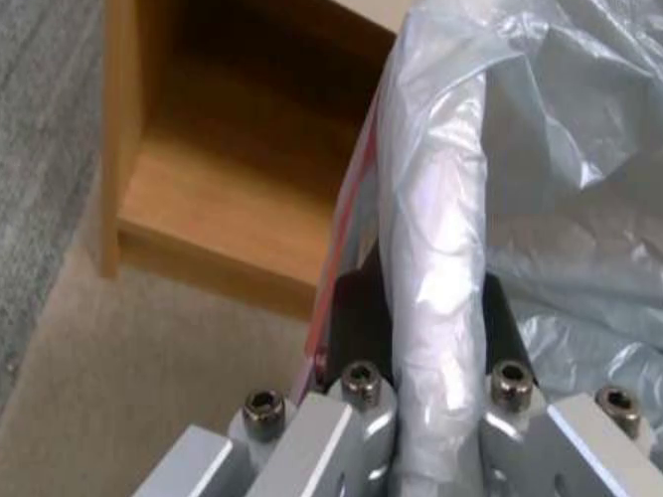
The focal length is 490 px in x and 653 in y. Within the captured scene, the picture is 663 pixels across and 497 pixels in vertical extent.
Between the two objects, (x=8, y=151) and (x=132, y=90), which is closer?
(x=132, y=90)

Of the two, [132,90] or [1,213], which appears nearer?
[132,90]

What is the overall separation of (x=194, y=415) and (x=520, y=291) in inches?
12.95

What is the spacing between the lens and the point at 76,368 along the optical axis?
16.34 inches

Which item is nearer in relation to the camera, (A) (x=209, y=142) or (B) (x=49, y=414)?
(B) (x=49, y=414)

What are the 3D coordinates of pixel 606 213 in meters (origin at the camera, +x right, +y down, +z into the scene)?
(0.093, -0.009, 0.157)

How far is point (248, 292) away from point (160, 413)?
0.12 meters

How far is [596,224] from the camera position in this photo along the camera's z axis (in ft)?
0.53

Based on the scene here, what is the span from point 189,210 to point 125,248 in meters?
0.07

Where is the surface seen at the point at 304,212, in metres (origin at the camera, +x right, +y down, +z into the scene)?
(-0.026, -0.027, 0.492)

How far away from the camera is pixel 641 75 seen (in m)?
0.12

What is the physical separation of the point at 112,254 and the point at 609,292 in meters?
0.40

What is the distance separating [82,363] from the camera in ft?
1.37

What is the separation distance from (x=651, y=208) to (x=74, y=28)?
0.62 m

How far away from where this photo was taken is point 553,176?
5.76 inches

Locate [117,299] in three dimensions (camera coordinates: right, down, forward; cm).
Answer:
(-19.2, 3.5, 45.1)

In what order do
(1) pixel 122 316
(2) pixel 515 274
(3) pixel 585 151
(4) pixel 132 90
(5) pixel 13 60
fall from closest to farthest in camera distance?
(3) pixel 585 151 < (2) pixel 515 274 < (4) pixel 132 90 < (1) pixel 122 316 < (5) pixel 13 60

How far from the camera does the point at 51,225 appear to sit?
46.7 centimetres

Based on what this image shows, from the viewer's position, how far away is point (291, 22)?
0.63 meters

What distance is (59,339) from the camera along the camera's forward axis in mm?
422

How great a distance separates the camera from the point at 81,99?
0.54m

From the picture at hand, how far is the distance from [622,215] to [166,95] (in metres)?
0.43

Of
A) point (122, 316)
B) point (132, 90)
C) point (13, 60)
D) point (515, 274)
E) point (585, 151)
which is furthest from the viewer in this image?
point (13, 60)
